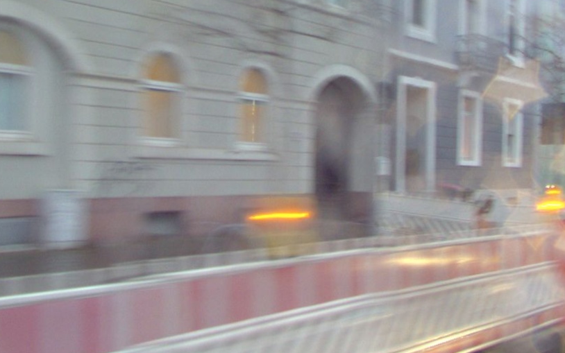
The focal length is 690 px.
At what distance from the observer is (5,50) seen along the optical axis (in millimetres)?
11061

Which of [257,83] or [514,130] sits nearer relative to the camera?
[257,83]

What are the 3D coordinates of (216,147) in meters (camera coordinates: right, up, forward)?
(-1.35, 0.57, 13.99)

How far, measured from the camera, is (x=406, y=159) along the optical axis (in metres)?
19.8

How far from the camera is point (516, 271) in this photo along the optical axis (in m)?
6.62

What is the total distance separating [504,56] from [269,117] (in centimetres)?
1067

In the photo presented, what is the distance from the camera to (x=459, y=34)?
22.0 meters

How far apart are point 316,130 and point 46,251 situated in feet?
34.8

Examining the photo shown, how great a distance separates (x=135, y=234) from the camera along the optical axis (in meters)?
12.4

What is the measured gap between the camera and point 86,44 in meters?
11.5

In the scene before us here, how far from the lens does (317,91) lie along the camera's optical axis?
16.6 meters

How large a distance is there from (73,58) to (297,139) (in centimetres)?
619

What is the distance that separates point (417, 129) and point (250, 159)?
27.2 feet

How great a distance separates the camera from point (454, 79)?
21900mm

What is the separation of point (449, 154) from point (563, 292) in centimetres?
1536

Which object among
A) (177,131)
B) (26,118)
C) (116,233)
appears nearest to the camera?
(26,118)

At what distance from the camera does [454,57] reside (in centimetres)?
2186

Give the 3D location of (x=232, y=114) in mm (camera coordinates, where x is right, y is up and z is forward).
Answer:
(-1063, 1249, 14391)

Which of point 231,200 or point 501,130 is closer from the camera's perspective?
point 231,200

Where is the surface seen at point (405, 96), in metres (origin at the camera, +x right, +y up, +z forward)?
(3.63, 2.34, 21.50)

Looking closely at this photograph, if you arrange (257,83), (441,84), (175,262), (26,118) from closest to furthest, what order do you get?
(175,262), (26,118), (257,83), (441,84)

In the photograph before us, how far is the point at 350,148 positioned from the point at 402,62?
2.72 m

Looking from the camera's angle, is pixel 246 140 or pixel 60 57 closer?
pixel 60 57
